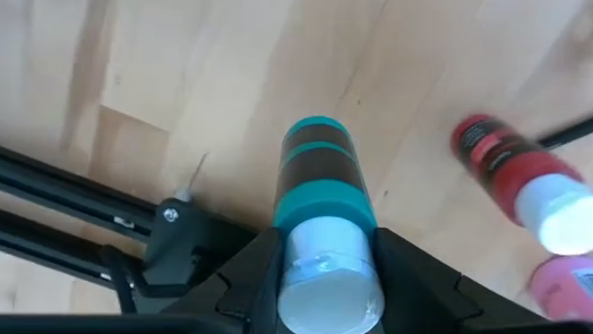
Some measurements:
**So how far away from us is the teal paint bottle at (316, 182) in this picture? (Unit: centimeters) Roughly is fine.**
11 centimeters

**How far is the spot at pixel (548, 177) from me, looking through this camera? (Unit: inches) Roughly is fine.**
6 inches

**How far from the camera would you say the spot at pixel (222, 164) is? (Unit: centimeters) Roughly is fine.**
25 centimeters

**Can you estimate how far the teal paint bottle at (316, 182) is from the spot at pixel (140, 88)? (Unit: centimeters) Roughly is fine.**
17 centimeters

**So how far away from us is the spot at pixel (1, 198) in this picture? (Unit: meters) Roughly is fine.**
0.27 meters

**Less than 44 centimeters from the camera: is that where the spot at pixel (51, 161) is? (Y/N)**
Y

